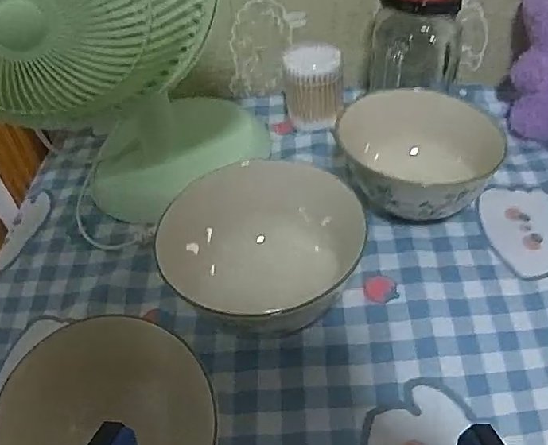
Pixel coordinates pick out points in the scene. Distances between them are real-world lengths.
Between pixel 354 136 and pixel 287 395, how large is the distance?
0.196 meters

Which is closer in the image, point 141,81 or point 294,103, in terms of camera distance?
point 141,81

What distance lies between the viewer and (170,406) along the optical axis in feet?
0.776

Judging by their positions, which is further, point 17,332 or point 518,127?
point 518,127

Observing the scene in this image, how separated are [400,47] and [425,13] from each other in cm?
3.7

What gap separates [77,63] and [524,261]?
0.331 meters

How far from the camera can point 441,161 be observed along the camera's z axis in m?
0.375

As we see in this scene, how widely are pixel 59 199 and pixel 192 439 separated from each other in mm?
315

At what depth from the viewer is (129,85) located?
293 mm

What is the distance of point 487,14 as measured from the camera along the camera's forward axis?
44.3cm

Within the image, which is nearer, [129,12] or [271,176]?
[129,12]

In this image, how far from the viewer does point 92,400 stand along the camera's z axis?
245mm

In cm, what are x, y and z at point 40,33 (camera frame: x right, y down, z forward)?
(-12.8, -10.9, 23.6)

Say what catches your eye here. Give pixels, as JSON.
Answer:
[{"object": "lidded glass jar", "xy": [416, 33]}]

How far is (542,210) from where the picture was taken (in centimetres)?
36.8

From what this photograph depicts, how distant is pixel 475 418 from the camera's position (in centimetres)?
25.5

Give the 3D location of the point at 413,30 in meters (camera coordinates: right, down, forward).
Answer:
(0.112, -0.164, 0.377)

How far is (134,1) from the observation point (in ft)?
0.775
